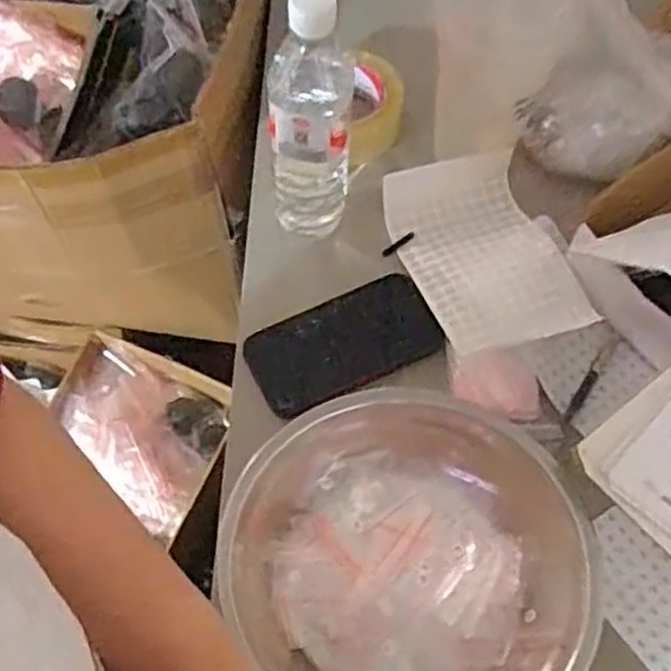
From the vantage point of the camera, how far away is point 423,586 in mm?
546

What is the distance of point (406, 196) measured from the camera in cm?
71.9

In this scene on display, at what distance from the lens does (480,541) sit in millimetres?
564

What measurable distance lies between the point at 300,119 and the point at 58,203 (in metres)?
0.279

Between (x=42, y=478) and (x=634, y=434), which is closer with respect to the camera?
(x=42, y=478)

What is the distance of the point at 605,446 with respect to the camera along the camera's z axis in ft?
1.703

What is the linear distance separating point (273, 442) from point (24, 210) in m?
0.388

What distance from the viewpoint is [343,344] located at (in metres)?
0.663

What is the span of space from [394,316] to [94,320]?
52.5 centimetres

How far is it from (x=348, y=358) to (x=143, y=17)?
428mm

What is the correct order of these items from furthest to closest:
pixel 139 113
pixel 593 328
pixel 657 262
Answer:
pixel 139 113
pixel 593 328
pixel 657 262

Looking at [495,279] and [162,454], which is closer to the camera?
[495,279]

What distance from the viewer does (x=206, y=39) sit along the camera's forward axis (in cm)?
78.2

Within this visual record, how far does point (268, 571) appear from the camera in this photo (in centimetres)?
54.8

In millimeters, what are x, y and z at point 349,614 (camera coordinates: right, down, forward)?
(10, 204, 542)

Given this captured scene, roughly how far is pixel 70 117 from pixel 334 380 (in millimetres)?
393

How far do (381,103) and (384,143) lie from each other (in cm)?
3.8

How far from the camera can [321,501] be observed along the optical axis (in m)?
0.577

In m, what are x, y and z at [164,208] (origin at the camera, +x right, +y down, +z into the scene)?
(-0.171, -0.124, 0.772)

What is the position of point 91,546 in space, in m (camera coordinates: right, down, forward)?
(-0.121, 0.104, 0.364)

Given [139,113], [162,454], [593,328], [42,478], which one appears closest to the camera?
[42,478]

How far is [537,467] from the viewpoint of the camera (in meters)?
0.549

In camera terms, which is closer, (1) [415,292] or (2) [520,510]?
(2) [520,510]
